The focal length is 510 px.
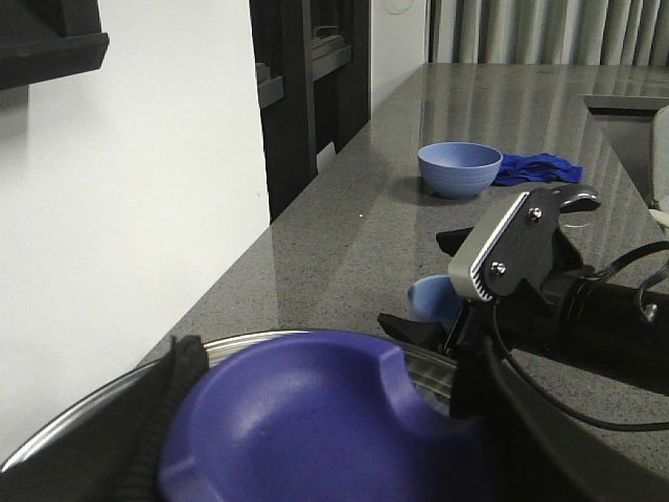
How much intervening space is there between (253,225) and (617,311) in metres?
0.548

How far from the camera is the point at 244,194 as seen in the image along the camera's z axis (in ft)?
2.352

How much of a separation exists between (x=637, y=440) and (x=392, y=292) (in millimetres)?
295

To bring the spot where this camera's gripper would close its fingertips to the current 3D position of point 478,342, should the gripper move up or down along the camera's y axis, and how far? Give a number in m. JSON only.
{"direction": "down", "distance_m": 0.039}

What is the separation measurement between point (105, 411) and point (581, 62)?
7.751 feet

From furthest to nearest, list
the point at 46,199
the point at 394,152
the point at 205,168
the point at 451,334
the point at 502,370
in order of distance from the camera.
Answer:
the point at 394,152 → the point at 205,168 → the point at 46,199 → the point at 451,334 → the point at 502,370

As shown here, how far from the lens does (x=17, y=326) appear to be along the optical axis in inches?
14.95

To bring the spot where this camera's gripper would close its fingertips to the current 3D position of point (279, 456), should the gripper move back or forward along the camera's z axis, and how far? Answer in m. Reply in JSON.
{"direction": "back", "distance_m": 0.021}

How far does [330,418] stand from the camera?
0.335 feet

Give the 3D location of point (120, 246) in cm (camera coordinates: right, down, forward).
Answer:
(-19.8, 1.5, 47.8)

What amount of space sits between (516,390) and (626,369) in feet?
0.812

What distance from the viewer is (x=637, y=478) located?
0.218 ft

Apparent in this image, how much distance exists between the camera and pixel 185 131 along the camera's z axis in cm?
55.6

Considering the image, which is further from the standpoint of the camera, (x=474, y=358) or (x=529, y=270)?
(x=529, y=270)

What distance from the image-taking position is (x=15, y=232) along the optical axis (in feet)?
1.210

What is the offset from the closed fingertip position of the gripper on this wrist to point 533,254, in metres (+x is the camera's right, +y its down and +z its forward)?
(0.114, -0.019, 0.181)

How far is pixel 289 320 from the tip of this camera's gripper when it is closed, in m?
0.489

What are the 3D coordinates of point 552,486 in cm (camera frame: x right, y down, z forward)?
(2.9, 3.5, 7.0)

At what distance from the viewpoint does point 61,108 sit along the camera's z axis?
1.296 ft

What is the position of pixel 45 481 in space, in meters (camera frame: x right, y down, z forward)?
(-0.034, 0.030, 0.061)

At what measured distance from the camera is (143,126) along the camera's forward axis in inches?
19.28

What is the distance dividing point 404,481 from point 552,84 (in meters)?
1.918

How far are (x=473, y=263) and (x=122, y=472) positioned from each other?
246 mm

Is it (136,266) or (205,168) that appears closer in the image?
(136,266)

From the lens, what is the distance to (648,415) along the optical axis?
0.461 meters

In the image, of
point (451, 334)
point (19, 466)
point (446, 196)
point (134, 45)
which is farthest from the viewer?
point (446, 196)

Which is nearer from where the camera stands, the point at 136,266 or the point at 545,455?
the point at 545,455
